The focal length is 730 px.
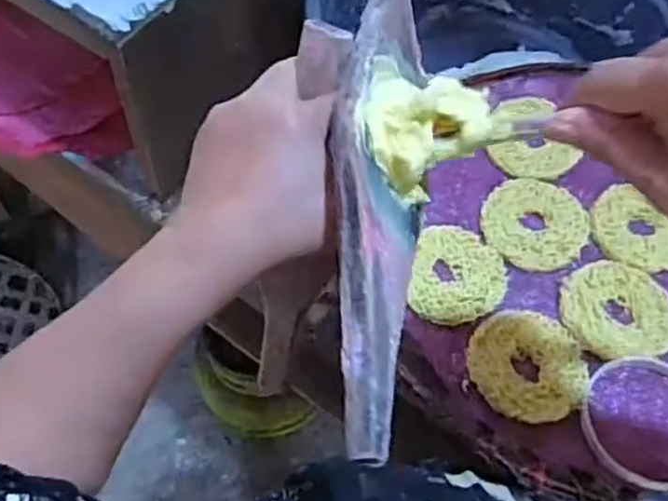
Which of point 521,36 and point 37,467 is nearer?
point 37,467

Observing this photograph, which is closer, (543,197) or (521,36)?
(543,197)

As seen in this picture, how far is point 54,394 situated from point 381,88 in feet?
0.650

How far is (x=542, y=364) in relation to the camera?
49.7cm

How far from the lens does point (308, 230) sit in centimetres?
31.8

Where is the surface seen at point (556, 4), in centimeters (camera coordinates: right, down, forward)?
(28.1, -31.1, 92.1)

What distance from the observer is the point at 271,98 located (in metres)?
0.336

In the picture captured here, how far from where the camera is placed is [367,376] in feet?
0.918

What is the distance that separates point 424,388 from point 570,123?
0.253 meters

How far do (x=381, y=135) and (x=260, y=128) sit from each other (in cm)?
5.5

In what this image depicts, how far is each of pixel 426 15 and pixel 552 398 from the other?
0.627 metres

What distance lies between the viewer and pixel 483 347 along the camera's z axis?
501 mm

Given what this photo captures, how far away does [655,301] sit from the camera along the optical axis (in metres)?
0.528

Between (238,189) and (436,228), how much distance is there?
264 mm

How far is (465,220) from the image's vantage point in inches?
22.55

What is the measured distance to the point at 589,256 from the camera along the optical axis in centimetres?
54.9

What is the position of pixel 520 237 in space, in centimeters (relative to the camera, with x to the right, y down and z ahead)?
(14.3, -1.0, 55.5)

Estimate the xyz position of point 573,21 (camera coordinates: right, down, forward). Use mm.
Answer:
(302, -288, 919)

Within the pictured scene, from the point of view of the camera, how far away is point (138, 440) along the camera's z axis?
4.566 feet

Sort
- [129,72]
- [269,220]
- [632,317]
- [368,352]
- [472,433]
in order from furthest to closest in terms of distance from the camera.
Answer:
[129,72] > [632,317] > [472,433] > [269,220] > [368,352]

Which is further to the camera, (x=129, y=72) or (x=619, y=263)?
(x=129, y=72)

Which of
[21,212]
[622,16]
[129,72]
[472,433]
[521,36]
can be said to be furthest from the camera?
[21,212]

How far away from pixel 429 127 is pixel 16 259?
1.381 metres
